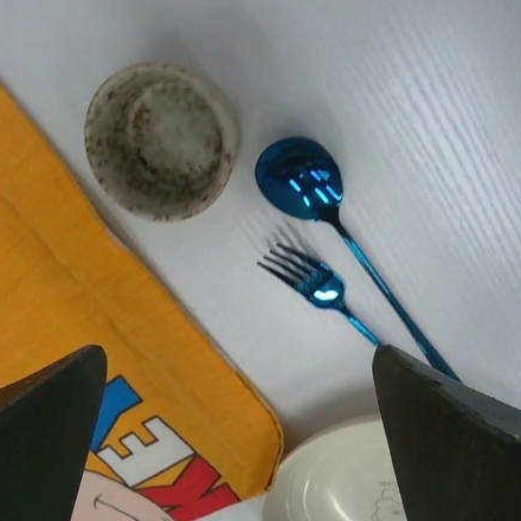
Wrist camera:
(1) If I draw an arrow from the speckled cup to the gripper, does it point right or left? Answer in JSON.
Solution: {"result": "right"}
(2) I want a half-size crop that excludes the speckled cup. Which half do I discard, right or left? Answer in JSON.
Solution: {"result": "left"}
